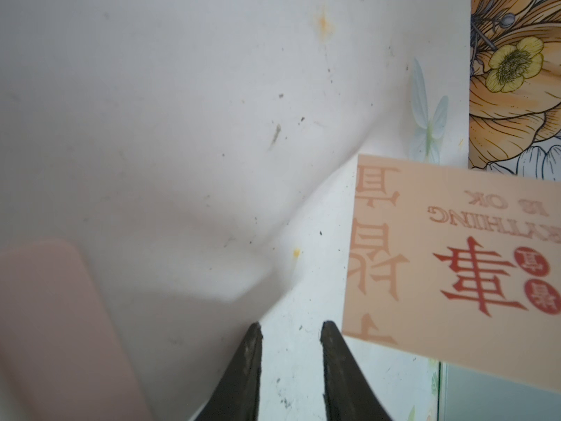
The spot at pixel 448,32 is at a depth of 23.0 centimeters.
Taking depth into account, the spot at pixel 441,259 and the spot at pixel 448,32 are 26.1 centimeters apart.
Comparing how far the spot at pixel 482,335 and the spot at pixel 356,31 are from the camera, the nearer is the spot at pixel 482,335.
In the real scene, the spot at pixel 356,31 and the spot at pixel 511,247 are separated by 12.5 centimeters, point to point.
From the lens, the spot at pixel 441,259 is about 9.1 centimeters away.
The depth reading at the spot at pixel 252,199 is 9.3 centimeters.
